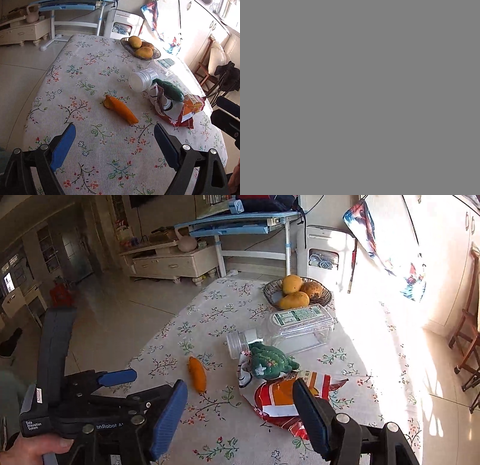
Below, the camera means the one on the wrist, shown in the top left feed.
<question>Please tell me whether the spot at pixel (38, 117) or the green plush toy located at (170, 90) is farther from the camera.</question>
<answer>That would be the green plush toy located at (170, 90).</answer>
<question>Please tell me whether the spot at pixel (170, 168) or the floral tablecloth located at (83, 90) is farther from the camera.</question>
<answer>That would be the floral tablecloth located at (83, 90).</answer>
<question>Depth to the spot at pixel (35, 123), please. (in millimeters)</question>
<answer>I'd estimate 125 mm.</answer>
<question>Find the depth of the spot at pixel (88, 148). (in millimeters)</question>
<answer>Around 133 mm.</answer>
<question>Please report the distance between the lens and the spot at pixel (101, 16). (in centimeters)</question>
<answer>The depth is 89.3 cm.</answer>
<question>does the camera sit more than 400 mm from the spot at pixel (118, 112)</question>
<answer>No.</answer>
